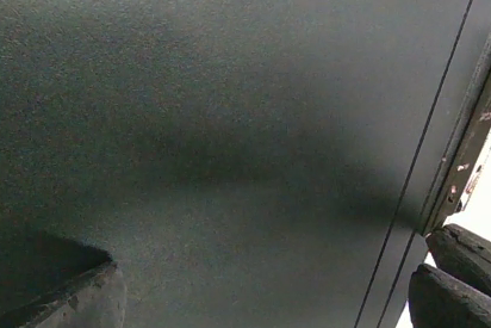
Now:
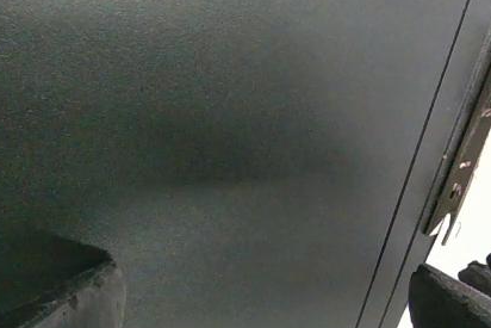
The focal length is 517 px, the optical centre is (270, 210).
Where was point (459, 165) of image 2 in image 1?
[457, 167]
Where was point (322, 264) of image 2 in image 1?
[321, 266]
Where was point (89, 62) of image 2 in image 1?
[93, 63]
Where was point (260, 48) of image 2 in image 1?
[263, 50]
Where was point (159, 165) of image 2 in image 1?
[161, 166]
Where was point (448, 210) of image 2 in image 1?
[447, 212]
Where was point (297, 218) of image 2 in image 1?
[297, 220]
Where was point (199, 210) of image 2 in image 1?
[200, 212]
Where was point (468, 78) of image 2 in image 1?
[469, 81]
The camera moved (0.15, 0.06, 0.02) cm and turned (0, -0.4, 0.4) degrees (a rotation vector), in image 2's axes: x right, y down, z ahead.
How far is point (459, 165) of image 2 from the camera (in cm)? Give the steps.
Match in image 1: (457, 167)
Lens distortion: small
Corrected for the turn = (457, 167) rotated by (0, 0.4, -0.4) degrees = (461, 166)
Disparity in x = 461 − 459 = 2 px, too small to triangulate
Estimated depth ≈ 22.0 cm
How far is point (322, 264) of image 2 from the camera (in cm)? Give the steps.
Match in image 1: (321, 266)
Lens distortion: small
Corrected for the turn = (321, 266) rotated by (0, 0.4, -0.4) degrees = (325, 266)
Disparity in x = 325 − 322 = 3 px, too small to triangulate
Estimated depth ≈ 20.8 cm
